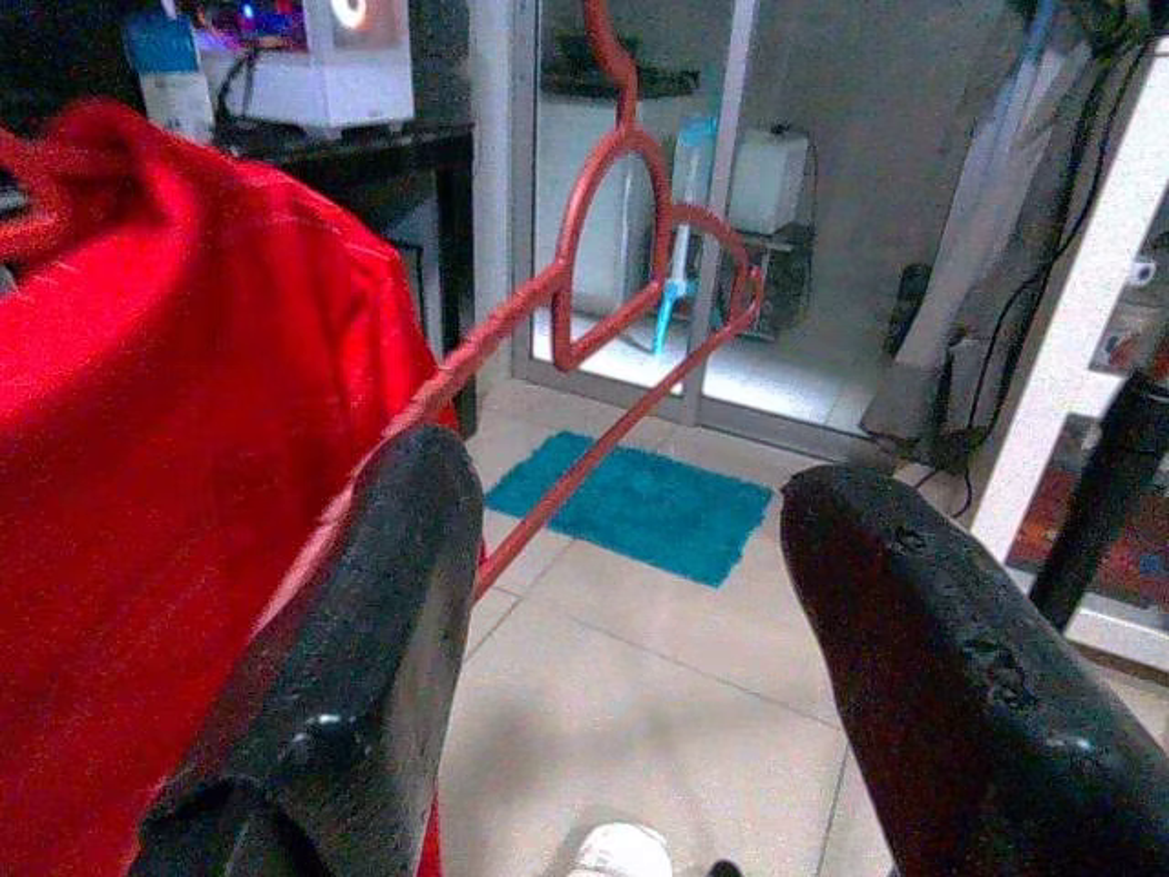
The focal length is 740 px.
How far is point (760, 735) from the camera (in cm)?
97.5
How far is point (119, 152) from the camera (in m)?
0.22
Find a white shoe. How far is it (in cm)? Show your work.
Position in the image: (618, 848)
Edge pixels: (579, 849), (665, 849)
Apparent size = 665 - 579 = 86 px
Actual size ~ 9.6 cm
Depth = focal length * actual size / apparent size = 740 * 9.6 / 86 = 82.6 cm
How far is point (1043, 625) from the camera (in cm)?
6.4
